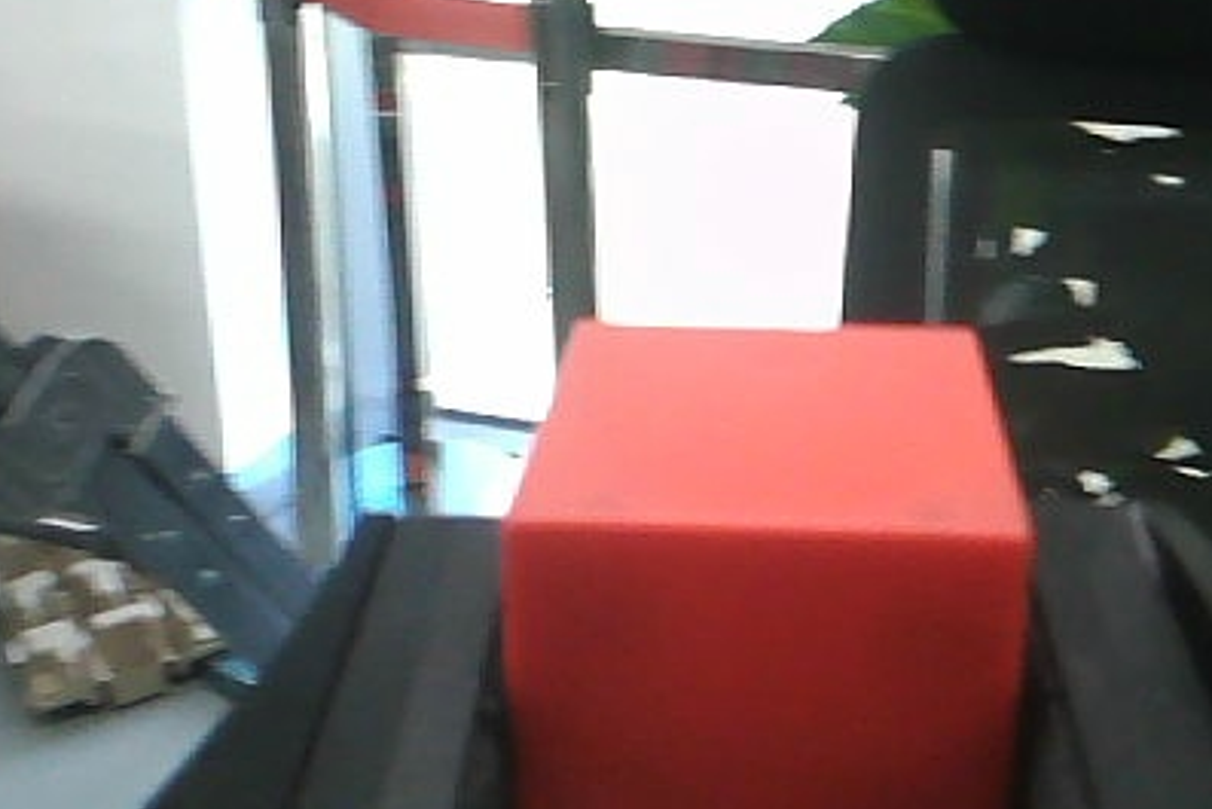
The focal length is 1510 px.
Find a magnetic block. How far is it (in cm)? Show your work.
Pixel: (767, 529)
Opposite edges: (504, 638), (1023, 643)
Size in pixels = √((1023 − 504)² + (643 − 638)²) = 519 px
True size ≈ 3.1 cm
Depth = focal length × true size / size in pixels = 1510 × 3.1 / 519 = 9.0 cm
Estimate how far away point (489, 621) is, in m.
0.091
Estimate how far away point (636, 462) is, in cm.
9.2
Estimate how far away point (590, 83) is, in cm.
126.0
